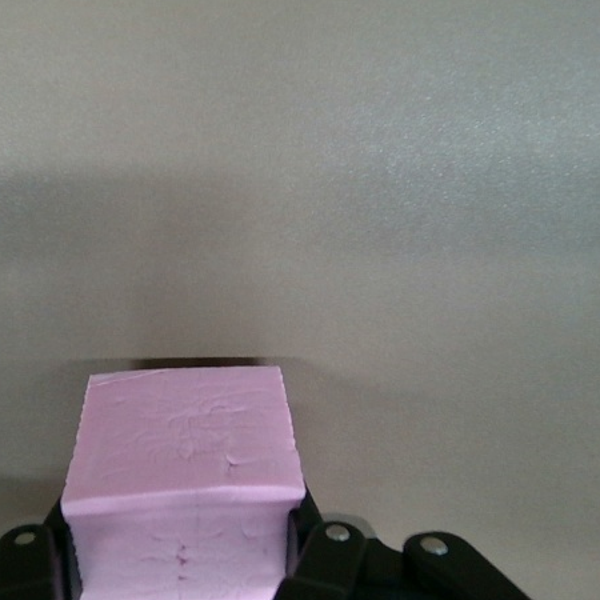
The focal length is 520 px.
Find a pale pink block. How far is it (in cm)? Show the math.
Location: (186, 478)
Endpoints: (66, 490), (304, 490)
Size in pixels = 304 − 66 = 238 px
Real size ≈ 6.0 cm
Depth = focal length × real size / size in pixels = 520 × 6.0 / 238 = 13.1 cm
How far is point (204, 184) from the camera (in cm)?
17.6
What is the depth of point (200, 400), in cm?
15.6
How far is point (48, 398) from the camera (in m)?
0.193
